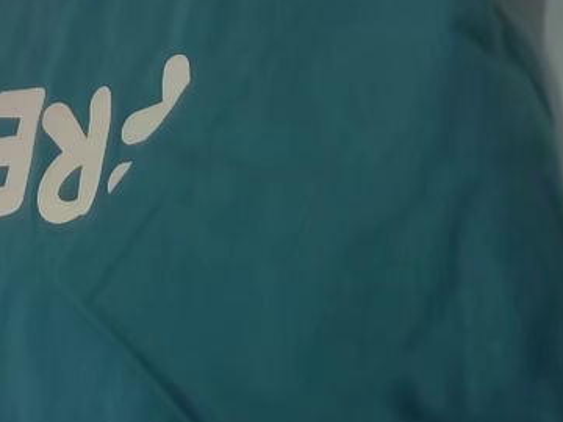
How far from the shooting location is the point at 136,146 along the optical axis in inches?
12.70

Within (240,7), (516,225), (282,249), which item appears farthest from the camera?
(240,7)

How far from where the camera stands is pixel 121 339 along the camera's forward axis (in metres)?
0.292

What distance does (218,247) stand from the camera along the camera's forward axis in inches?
11.20

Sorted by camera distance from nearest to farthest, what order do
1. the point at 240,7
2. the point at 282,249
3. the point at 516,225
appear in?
the point at 516,225, the point at 282,249, the point at 240,7

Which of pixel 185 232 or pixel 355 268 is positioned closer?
pixel 355 268

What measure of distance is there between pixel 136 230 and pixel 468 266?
0.116 meters

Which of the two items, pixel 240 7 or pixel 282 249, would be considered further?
pixel 240 7

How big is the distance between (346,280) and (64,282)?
0.111 metres

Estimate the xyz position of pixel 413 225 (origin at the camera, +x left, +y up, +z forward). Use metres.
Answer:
(-0.034, -0.004, 0.249)

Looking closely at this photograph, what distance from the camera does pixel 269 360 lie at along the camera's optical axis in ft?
0.850

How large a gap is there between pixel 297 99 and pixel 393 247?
0.061 m

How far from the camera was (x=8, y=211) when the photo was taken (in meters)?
0.352

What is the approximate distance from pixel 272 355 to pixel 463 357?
0.054 metres

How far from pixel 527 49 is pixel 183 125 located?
0.368 feet

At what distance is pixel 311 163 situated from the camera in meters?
0.275

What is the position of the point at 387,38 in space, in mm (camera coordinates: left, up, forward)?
(-30, 49, 274)

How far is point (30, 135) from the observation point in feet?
1.181

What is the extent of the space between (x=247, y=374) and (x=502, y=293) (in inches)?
2.90

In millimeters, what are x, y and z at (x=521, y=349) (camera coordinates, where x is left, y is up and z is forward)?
(-57, -33, 228)

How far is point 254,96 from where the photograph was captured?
299 mm

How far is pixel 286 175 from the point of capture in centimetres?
27.9

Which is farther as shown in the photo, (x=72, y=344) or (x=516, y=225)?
(x=72, y=344)
